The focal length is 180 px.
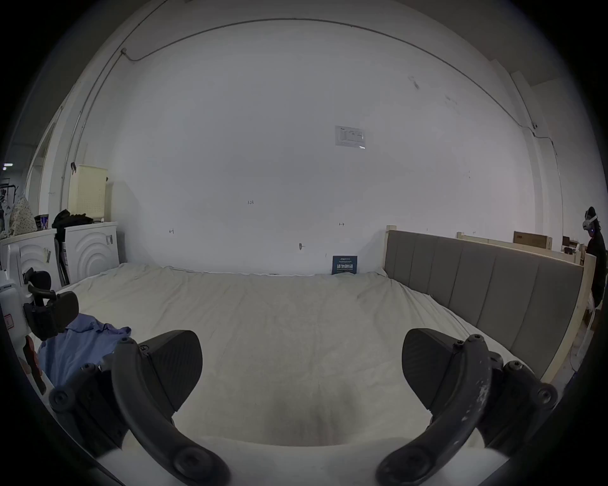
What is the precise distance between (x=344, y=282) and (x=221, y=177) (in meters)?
1.043

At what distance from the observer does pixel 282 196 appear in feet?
3.746

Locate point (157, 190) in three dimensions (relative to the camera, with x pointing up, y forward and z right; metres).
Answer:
(0.418, 1.062, -1.143)

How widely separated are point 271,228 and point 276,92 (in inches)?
40.92

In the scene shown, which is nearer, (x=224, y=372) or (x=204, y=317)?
(x=224, y=372)

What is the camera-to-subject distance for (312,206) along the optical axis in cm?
116.3

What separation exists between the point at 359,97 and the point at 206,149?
1227 millimetres

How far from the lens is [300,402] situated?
26.7cm

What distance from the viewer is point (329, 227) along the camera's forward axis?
3.898ft

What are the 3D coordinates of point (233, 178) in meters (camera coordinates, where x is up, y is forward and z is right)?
(0.438, 1.102, -0.472)

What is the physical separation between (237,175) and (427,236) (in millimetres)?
1179

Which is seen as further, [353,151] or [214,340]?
[353,151]

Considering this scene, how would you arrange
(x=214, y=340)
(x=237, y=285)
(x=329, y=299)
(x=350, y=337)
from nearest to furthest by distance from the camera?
(x=214, y=340) < (x=350, y=337) < (x=329, y=299) < (x=237, y=285)

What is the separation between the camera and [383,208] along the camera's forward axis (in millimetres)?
1196

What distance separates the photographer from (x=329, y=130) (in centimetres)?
109.6

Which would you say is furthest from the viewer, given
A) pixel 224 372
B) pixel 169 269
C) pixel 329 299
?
pixel 169 269

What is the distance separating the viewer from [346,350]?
428 millimetres

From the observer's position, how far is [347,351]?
422 millimetres

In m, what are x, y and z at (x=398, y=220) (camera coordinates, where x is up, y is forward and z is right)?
(0.172, 1.214, 0.705)

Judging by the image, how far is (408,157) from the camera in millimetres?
1157

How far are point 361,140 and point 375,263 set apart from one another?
0.902 metres

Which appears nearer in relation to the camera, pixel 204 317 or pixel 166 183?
pixel 204 317

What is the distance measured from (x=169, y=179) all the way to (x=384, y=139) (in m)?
1.661
